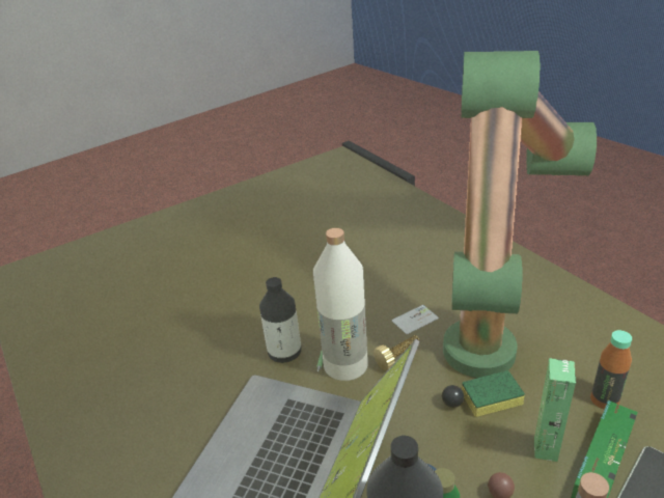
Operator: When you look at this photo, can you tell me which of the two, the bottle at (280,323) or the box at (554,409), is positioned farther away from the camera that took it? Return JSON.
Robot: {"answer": "bottle"}
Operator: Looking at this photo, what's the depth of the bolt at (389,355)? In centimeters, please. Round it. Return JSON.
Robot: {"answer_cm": 114}
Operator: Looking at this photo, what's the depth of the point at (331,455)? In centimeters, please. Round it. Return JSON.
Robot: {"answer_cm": 99}
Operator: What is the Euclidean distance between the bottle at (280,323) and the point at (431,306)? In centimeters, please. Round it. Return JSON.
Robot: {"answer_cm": 36}
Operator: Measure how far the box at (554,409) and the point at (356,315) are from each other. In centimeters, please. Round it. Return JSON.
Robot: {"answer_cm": 36}
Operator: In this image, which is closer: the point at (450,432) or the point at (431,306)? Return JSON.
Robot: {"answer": "point at (450,432)"}
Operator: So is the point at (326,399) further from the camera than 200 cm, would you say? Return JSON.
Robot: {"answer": false}
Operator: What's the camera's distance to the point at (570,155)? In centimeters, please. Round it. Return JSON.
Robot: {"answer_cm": 115}
